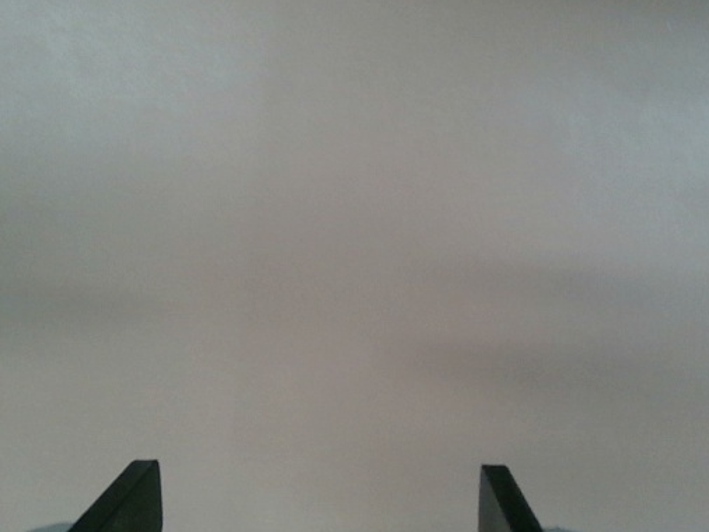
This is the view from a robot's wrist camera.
**Question:** What is the direct line distance between the spot at pixel (390, 59) and the spot at pixel (306, 149)? (Unit: m)
**Answer:** 0.113

**Question:** The spot at pixel (390, 59) — depth? (Unit: m)
**Answer:** 0.504

**Question:** What's the distance from my viewpoint to the spot at pixel (422, 147)? (Unit: m)
**Answer:** 0.522

**Question:** From where this photo was taken, how far away is the spot at pixel (306, 149)? (Unit: m)
**Answer:** 0.522

